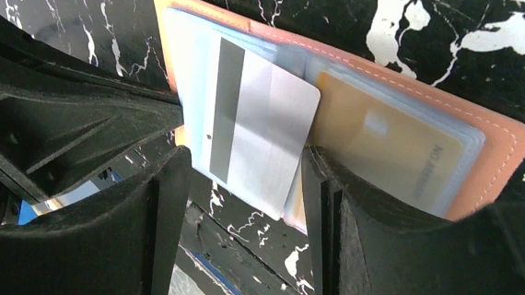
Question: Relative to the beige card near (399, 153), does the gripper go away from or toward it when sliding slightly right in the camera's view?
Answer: Toward

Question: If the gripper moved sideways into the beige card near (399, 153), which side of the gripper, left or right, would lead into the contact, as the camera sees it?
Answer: Right

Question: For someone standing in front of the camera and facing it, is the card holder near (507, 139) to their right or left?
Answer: Left

